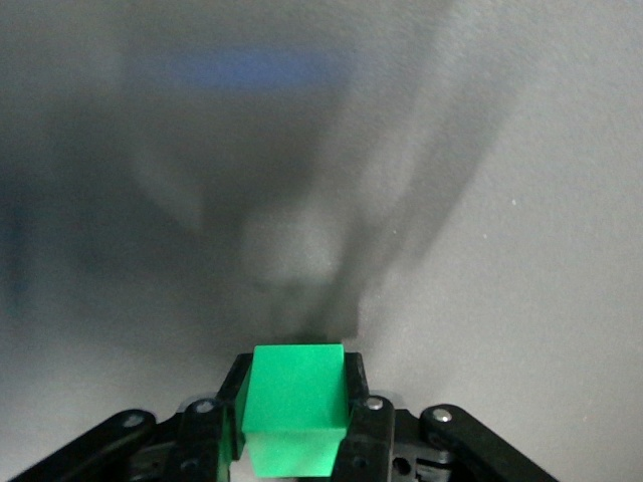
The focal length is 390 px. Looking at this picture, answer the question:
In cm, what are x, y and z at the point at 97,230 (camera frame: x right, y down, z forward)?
(-8.4, -0.6, 14.3)

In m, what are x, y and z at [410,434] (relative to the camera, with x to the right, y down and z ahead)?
(0.024, 0.054, 0.110)

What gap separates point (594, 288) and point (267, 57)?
0.15 meters

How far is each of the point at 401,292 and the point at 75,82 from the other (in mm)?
133

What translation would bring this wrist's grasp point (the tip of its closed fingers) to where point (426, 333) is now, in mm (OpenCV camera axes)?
(54, -24, 3)

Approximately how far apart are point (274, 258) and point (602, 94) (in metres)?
0.12

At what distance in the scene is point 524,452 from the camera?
21.0cm

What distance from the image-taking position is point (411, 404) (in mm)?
190

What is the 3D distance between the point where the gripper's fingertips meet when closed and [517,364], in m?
0.10

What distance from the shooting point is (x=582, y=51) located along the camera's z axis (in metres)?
0.11

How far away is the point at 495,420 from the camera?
0.20 metres

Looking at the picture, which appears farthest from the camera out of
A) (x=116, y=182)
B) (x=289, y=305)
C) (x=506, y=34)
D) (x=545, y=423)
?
(x=545, y=423)

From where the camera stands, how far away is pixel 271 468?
0.13 meters

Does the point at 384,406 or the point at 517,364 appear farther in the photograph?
the point at 517,364

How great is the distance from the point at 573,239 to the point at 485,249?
32 millimetres

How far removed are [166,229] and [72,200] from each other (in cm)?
3.3

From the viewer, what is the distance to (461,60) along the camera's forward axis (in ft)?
0.38

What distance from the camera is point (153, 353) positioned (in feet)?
0.57

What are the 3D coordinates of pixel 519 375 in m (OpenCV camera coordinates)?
(0.091, 0.061, 0.180)

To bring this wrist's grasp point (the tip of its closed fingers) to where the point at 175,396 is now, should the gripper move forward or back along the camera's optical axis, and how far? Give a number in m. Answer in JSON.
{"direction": "forward", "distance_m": 0.024}

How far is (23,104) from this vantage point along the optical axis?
0.398 feet

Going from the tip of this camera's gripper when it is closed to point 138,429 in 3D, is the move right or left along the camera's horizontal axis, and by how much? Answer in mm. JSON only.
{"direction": "left", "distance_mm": 41}

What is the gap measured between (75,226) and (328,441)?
0.385 ft

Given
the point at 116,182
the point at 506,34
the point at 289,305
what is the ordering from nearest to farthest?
the point at 506,34
the point at 116,182
the point at 289,305

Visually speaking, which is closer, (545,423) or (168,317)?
(168,317)

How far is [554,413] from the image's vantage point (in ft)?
0.64

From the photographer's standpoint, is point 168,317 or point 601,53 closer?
point 601,53
